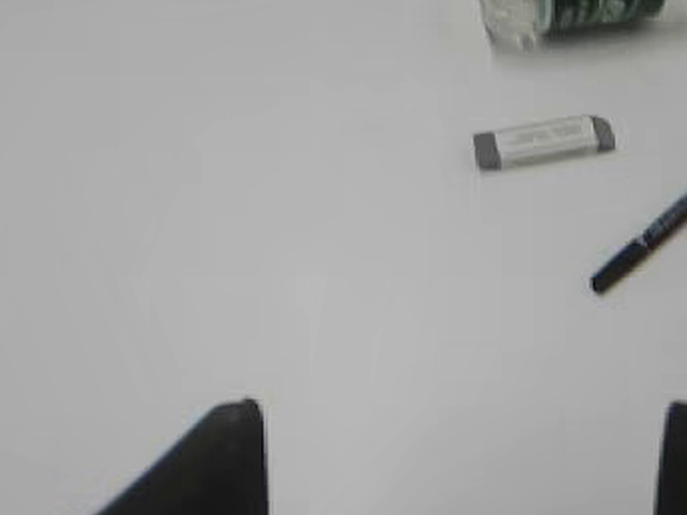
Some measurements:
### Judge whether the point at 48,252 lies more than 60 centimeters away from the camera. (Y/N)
N.

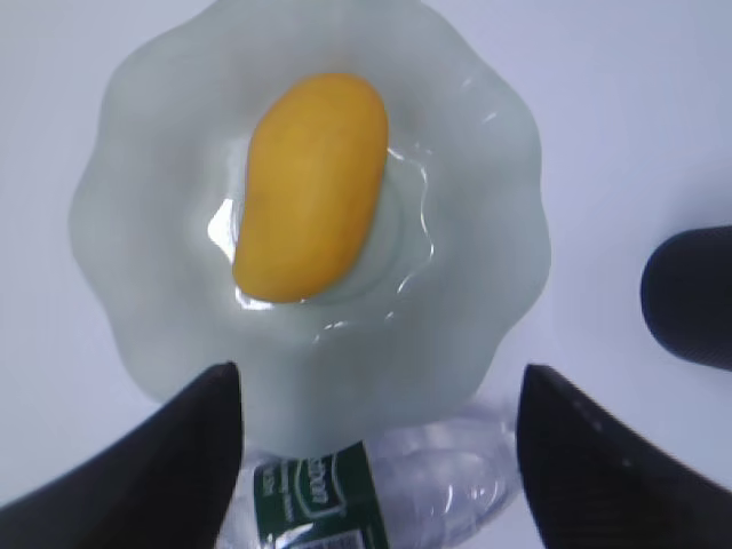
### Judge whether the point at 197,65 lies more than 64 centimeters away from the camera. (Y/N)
N.

